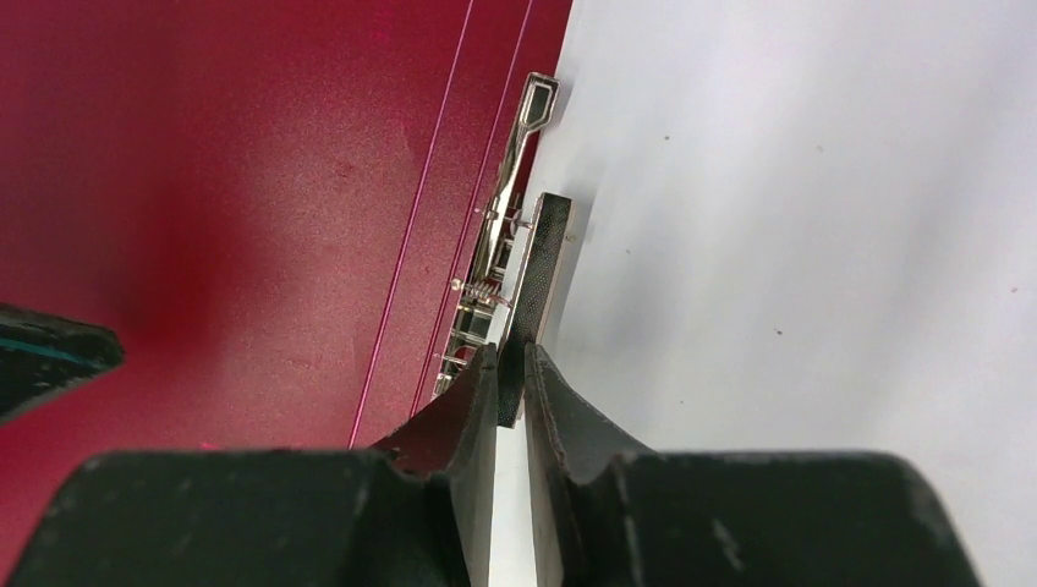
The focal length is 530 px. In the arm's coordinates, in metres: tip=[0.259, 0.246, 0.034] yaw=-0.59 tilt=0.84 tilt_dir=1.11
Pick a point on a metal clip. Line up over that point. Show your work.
Metal clip: pixel (495, 262)
Going straight down, the gripper lands at: (523, 344)
Offset right in the image ≈ -0.007 m
Offset up in the image ≈ 0.027 m
Image right, in the arm's axes = (cos(yaw), sin(yaw)) = (cos(-0.59), sin(-0.59)) = (0.831, -0.556)
Image up, in the arm's axes = (-sin(yaw), cos(yaw)) = (0.556, 0.831)
Move = offset right × image right + offset up × image up = -0.007 × (0.831, -0.556) + 0.027 × (0.556, 0.831) = (0.009, 0.026) m
New position = tip + move = (0.259, 0.246) + (0.009, 0.026) = (0.268, 0.272) m
Distance to move = √(0.009² + 0.026²) = 0.028 m
Already lined up (within 0.02 m)? 0.028 ≥ 0.02, so no
